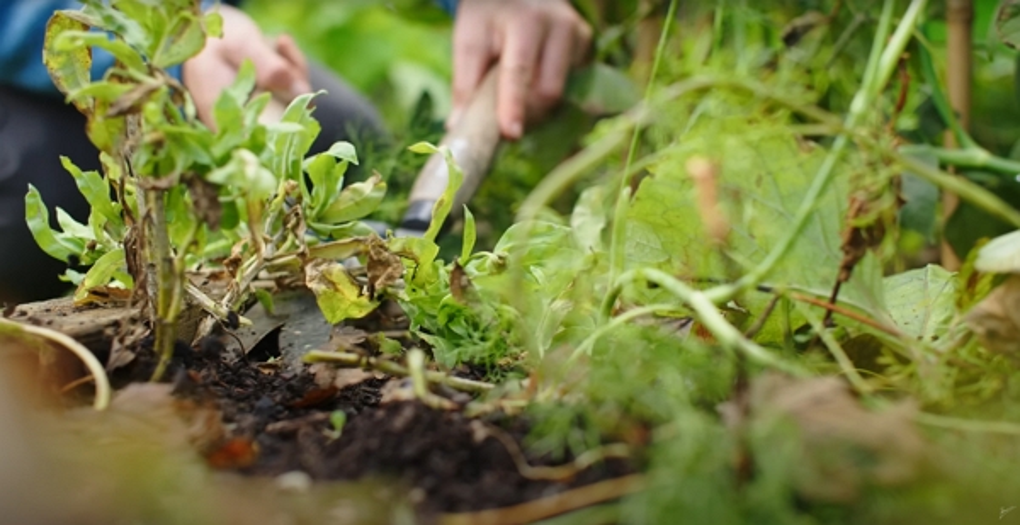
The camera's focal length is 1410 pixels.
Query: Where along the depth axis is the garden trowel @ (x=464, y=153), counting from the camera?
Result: 0.856m
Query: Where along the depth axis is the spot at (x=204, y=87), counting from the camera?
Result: 0.931m
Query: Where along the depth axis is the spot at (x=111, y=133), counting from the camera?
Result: 0.454m
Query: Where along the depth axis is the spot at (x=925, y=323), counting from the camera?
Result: 0.530m
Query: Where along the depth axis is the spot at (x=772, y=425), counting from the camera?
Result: 0.375m
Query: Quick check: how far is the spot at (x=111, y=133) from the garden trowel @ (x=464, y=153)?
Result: 0.415m
